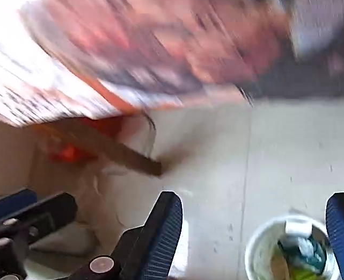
From the camera, how far is the trash at <305, 256>?
61.2 centimetres
Estimate the camera's range to the spot at <187, 87>.
28.6 centimetres
distance the spot at <115, 179> and the spot at <141, 206>
12.9 centimetres
Is the distance from the camera to the spot at <141, 206> smaller than the distance from the camera to the spot at <284, 90>?
No
Estimate depth: the spot at <115, 179>.
99.4 centimetres
The trash at <305, 256> to the spot at <146, 149>, how far?
54.5 centimetres
